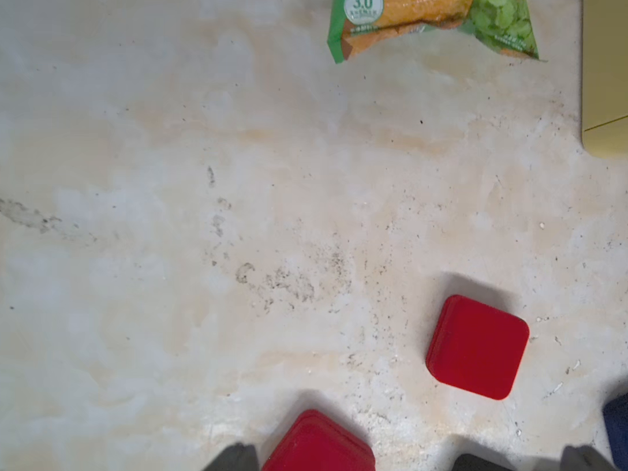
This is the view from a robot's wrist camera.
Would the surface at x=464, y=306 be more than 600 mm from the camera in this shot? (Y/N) N
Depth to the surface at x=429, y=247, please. 249 mm
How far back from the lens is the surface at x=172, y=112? 242 mm
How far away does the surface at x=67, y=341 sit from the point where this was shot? 249 mm
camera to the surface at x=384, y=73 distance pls 242 mm
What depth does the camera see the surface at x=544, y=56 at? 242 mm
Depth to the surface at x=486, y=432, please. 258 mm
